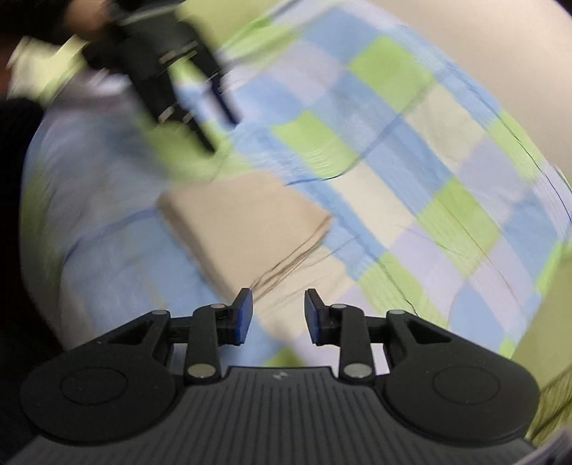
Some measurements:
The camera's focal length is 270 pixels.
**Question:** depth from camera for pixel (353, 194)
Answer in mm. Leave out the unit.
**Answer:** 490

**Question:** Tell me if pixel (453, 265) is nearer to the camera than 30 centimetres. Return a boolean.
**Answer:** false

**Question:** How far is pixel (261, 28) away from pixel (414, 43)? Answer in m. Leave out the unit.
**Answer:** 0.399

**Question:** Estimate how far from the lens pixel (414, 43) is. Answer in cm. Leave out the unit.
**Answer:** 46.1

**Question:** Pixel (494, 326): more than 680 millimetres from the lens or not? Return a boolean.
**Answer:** false

